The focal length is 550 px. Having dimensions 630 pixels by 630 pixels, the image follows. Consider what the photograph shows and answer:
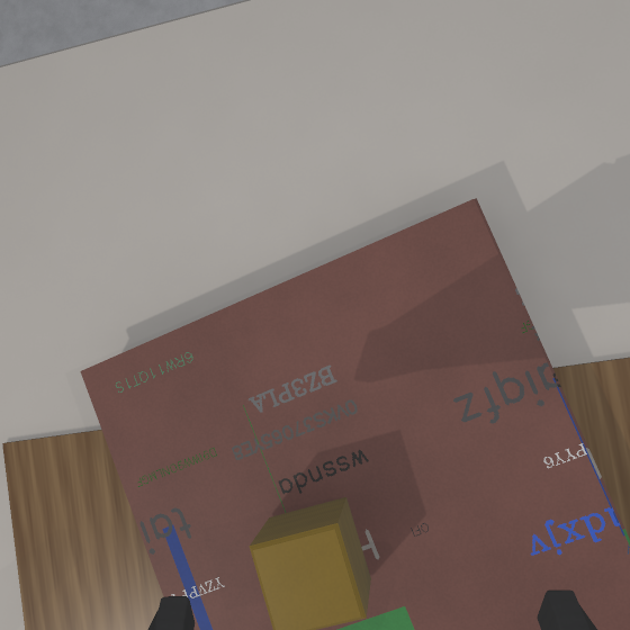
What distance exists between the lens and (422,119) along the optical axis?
0.187 m

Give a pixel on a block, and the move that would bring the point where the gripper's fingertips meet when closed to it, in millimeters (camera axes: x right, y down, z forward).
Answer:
[312,567], offset (-12, 4, 28)

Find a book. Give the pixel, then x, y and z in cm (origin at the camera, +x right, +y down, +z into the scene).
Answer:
(375, 422), at (1.8, 3.3, 17.0)

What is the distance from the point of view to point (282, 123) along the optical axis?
194mm

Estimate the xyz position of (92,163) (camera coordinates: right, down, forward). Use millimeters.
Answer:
(-82, -56, 205)

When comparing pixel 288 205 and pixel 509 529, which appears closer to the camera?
pixel 509 529

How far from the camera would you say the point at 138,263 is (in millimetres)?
201

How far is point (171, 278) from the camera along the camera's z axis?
0.653 ft

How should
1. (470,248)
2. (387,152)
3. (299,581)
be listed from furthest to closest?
(387,152) > (470,248) > (299,581)

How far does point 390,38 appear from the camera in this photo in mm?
189

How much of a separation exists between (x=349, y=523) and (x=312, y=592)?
22mm

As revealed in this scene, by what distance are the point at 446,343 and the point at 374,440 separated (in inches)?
1.45

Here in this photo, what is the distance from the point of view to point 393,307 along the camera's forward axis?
6.71 inches

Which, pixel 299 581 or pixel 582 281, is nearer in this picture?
pixel 299 581

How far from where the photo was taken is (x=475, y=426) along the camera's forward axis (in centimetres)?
16.6

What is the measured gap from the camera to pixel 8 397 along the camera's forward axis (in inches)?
8.18

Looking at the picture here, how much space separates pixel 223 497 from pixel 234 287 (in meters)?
0.071

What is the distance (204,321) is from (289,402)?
0.125 feet

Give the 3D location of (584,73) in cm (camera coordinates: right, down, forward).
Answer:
(8.7, -7.8, 17.9)
